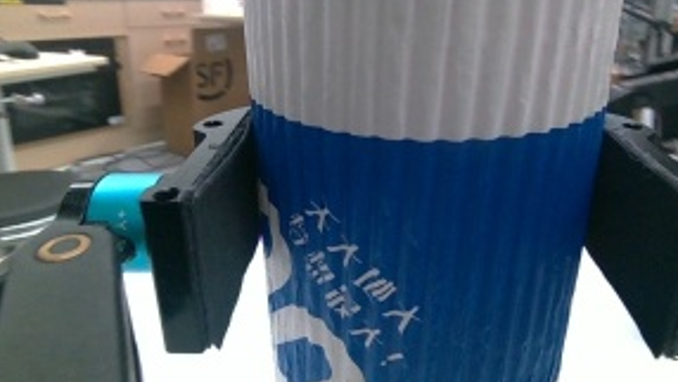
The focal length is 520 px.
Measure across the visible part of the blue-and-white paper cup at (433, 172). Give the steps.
Physical size ≈ 5.3 cm
Opposite edges: (261, 172), (593, 172)
Size in the image = 593 - 261 = 332 px
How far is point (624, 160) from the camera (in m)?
0.084
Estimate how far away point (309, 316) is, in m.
0.082
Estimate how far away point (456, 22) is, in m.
0.062
